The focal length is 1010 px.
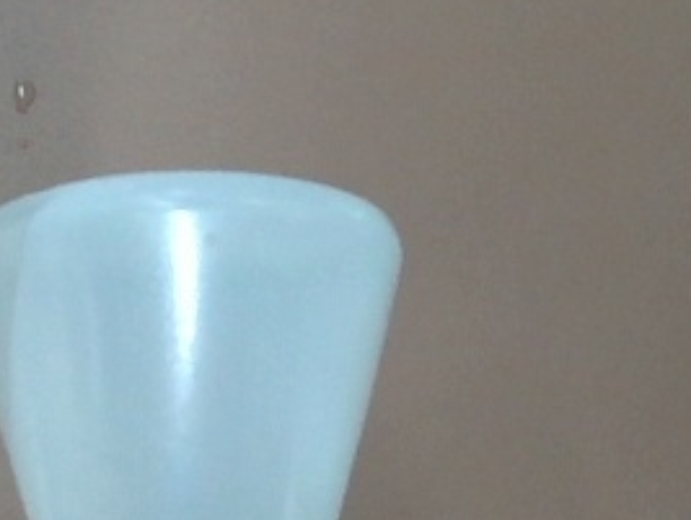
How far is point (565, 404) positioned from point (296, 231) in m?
0.320

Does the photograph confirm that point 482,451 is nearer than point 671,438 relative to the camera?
Yes

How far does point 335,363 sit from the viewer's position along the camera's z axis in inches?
5.25

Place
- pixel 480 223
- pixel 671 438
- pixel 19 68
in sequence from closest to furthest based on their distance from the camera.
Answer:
pixel 19 68 < pixel 480 223 < pixel 671 438

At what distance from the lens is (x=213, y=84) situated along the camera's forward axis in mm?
367

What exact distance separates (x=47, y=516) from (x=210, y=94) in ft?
0.839

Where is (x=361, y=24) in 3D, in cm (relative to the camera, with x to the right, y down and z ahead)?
(0.5, -9.1, 39.0)

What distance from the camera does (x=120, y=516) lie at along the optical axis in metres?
0.123

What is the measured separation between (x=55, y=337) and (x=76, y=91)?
23.8cm

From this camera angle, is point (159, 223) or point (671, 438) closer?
point (159, 223)

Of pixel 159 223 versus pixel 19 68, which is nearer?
pixel 159 223

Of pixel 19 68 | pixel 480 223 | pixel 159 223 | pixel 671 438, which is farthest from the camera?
pixel 671 438

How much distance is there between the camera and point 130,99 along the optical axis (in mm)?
355

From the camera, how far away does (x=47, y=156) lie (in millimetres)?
344

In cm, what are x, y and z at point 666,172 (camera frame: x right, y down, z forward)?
(13.9, -3.8, 44.7)

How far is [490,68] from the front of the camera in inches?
16.24

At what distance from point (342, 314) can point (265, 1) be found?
0.864 ft

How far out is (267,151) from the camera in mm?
376

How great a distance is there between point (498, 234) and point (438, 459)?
94 millimetres

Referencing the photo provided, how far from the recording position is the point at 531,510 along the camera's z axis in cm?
42.4

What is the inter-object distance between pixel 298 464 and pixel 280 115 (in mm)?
263

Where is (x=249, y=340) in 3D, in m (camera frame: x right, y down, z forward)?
(-0.012, 0.010, 0.127)

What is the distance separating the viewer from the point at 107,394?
12.5cm
